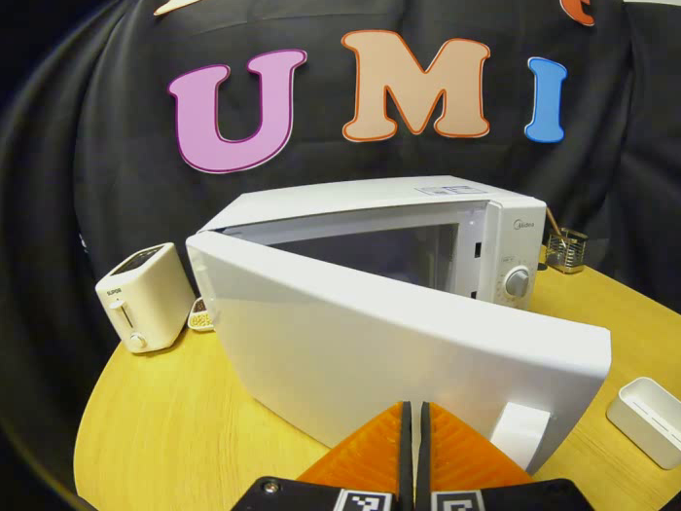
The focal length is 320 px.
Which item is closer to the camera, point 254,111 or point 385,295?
point 385,295

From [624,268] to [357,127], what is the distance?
979 millimetres

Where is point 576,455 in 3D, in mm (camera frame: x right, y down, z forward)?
(223, 232, 182)

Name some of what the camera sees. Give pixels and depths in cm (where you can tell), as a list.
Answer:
- white microwave (476,221): 33.6 cm
- small dish (202,314)
- white tray (658,420)
- handle (519,429): 9.3 cm
- toaster (146,300)

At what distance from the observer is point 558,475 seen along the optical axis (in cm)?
16.8

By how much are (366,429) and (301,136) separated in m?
0.626

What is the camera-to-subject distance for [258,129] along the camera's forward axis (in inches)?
23.53

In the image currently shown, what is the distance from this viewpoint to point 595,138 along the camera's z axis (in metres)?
0.623

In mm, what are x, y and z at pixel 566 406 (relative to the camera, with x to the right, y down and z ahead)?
(90, 72, 89)

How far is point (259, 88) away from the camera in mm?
559

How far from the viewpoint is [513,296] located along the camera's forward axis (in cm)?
36.2

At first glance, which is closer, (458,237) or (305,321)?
(305,321)

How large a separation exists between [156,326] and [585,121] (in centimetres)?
115.6

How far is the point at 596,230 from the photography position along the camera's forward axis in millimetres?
743

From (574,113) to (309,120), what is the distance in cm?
71.3

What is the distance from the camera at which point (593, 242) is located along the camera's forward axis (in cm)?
75.5

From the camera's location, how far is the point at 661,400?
0.173 metres

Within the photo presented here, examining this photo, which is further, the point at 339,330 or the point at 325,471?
the point at 339,330
